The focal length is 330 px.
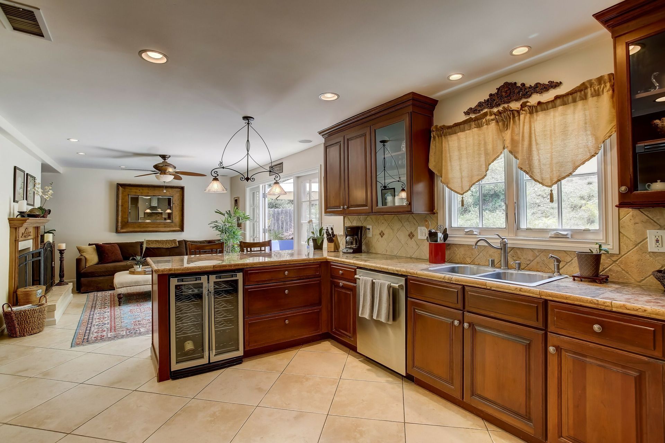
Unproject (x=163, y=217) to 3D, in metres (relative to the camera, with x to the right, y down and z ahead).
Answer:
(-3.85, -0.10, 7.56)

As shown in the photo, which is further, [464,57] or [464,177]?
[464,177]

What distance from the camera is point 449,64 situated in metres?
2.42

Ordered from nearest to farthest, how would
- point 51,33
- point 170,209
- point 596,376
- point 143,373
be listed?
1. point 596,376
2. point 51,33
3. point 143,373
4. point 170,209

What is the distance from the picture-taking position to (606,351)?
154cm

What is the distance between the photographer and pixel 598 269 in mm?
1965

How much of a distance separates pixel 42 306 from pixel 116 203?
3749 mm

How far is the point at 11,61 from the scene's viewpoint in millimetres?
2283

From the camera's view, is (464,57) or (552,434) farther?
(464,57)

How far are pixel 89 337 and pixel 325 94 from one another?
11.8ft

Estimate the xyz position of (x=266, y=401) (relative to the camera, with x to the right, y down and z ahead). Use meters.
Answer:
(-0.47, 1.27, 2.32)

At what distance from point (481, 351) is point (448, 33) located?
6.44 ft

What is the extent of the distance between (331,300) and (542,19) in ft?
9.02

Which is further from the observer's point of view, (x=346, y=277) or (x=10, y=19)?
(x=346, y=277)

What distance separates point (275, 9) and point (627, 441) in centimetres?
268

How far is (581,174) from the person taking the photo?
2223 millimetres

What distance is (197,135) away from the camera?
4309 millimetres

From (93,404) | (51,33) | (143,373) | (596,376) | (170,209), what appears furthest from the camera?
(170,209)

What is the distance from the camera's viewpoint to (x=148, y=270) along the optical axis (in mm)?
5238

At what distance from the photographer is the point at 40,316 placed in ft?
12.3

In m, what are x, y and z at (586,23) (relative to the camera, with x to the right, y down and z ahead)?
(1.46, -1.15, 1.91)

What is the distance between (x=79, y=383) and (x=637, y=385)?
3539 millimetres

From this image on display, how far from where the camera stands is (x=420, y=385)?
2.52 metres
